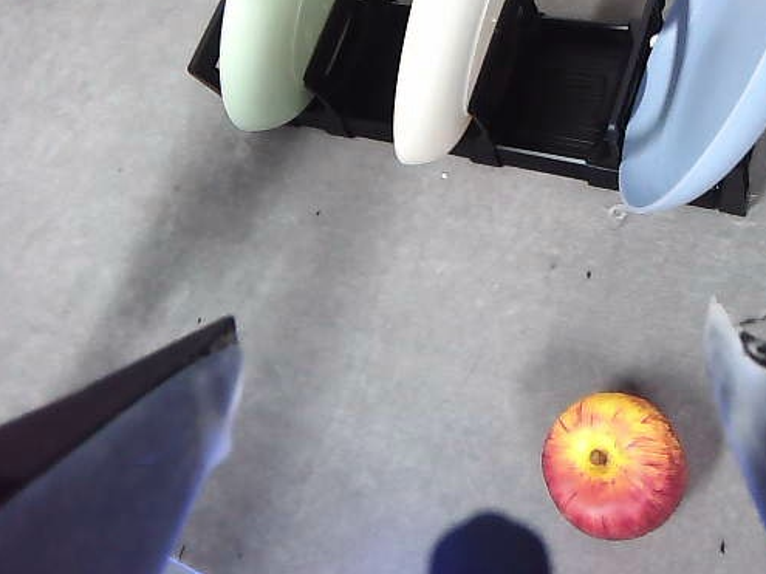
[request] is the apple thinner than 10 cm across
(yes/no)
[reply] Yes
